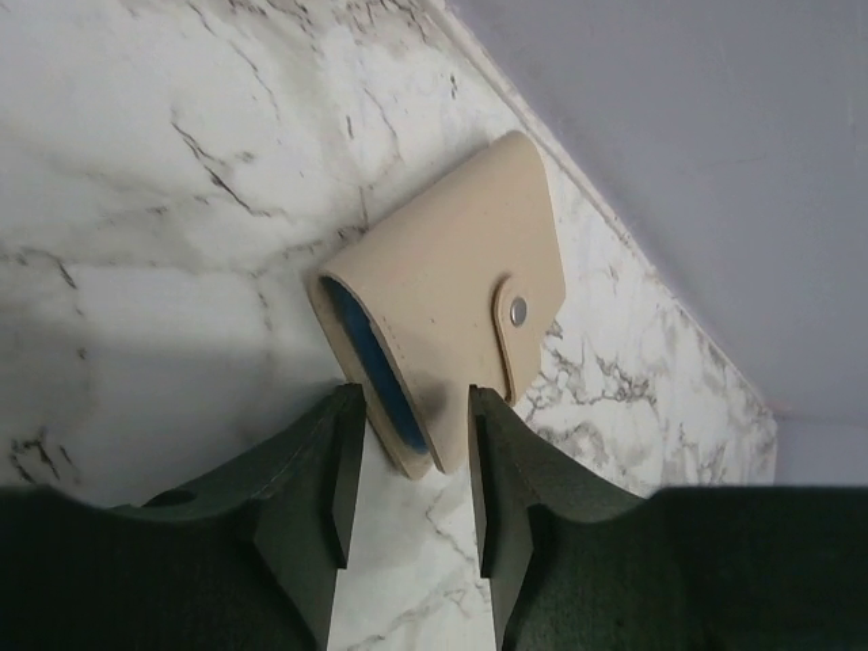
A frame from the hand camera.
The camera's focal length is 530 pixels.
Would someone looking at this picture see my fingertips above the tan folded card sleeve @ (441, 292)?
no
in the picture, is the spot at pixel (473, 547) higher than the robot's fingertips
no
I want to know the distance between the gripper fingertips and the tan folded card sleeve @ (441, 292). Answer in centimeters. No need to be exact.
3 cm
